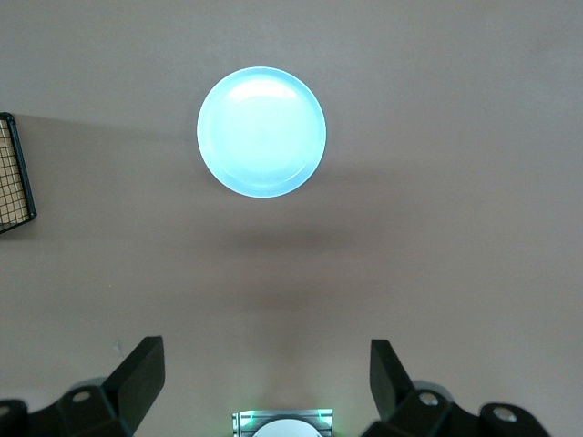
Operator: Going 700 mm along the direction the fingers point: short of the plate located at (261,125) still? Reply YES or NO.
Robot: NO
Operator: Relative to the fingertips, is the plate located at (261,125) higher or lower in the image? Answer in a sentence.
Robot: In the image, the plate located at (261,125) appears higher than the fingertips.
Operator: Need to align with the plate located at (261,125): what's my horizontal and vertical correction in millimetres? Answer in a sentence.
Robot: To point right at the plate located at (261,125), I need to shift 33 mm to the left and 157 mm up.
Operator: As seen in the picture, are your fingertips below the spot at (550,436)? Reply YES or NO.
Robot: NO.
